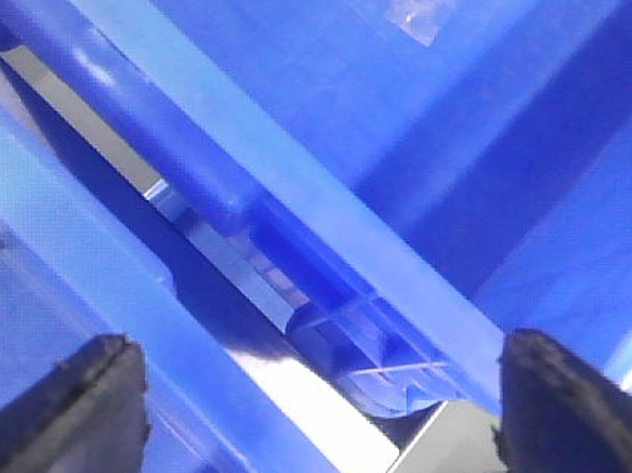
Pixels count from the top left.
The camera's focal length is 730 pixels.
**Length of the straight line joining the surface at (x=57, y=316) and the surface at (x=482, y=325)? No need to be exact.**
Around 21 cm.

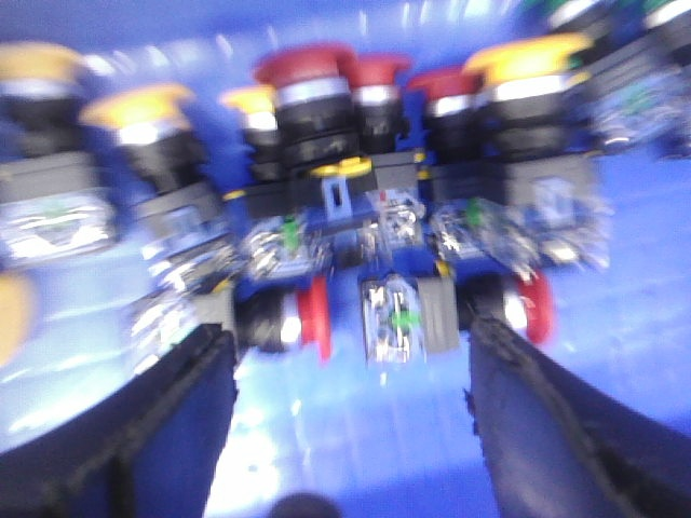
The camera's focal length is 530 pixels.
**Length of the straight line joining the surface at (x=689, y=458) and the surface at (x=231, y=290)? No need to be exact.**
Around 15 cm.

